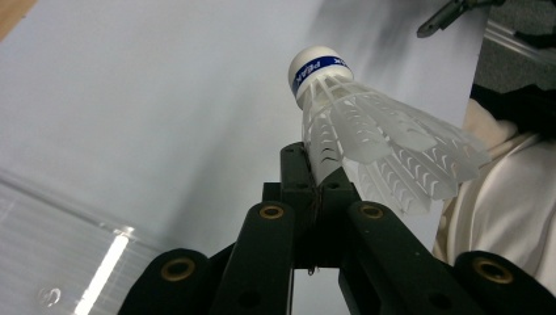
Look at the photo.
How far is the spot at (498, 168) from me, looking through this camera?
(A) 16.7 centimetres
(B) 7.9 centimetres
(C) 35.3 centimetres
C
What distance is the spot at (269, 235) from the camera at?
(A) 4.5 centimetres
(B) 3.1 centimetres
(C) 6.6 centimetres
C
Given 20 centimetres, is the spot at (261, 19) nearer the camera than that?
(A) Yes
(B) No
B
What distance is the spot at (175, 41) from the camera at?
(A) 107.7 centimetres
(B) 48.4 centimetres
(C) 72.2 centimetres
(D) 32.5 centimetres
D
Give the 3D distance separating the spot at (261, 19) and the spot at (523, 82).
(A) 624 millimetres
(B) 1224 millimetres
B
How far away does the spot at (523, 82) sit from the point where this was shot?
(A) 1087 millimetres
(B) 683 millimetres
A
